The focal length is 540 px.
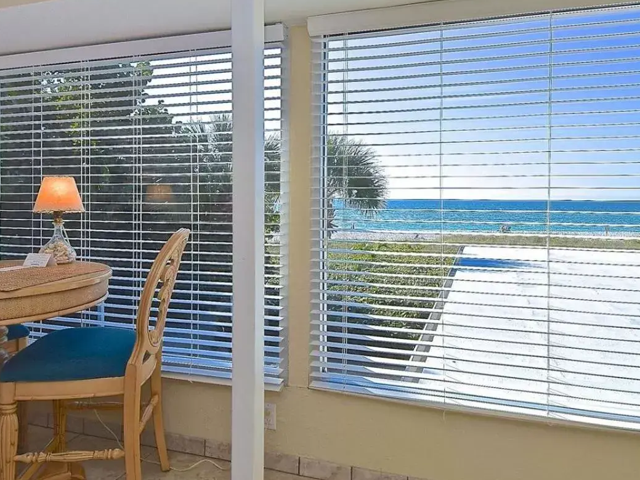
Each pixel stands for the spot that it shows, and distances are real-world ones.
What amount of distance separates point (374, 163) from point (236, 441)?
51.2 inches

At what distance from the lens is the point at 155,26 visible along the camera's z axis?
8.50ft

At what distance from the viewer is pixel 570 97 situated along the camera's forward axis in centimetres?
216

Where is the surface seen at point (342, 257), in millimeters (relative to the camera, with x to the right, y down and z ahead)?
(102, 77, 2528)

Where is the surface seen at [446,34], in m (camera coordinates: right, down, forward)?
(0.55, -0.89, 2.29)

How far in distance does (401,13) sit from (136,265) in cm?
185

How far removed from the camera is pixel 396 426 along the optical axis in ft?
8.21

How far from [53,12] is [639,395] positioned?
295 centimetres

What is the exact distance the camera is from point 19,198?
3186 millimetres

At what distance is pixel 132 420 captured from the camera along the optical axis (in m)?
2.11

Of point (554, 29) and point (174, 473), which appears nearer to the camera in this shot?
point (554, 29)

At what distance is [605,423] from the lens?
2202 millimetres

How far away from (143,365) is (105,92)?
5.13ft

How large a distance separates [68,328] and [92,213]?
64 centimetres

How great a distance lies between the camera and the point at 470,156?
2306 mm

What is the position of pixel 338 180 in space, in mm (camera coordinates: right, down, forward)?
(86, -284, 2517)

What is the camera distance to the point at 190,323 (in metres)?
2.78

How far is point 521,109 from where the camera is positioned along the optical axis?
2.22 metres

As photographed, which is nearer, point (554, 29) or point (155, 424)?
point (554, 29)

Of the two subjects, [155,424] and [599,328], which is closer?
[599,328]

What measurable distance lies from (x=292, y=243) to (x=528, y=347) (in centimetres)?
112
